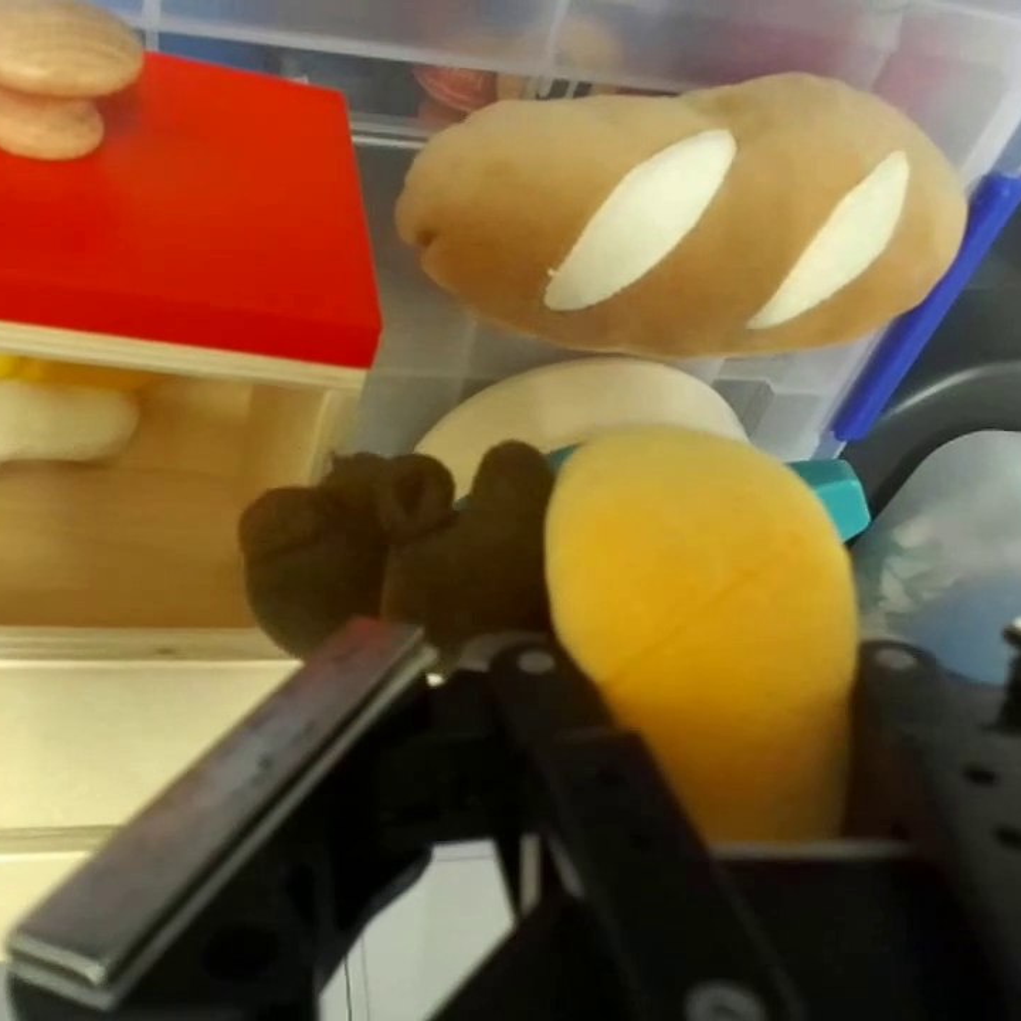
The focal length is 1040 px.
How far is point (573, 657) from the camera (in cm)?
12.9
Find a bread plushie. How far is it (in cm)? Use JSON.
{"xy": [679, 213], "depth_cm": 21.3}
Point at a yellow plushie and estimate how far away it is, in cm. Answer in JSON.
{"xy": [709, 567], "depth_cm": 13.1}
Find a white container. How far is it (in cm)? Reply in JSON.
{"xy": [567, 404], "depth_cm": 28.8}
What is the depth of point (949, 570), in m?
0.432
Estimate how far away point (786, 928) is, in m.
0.085
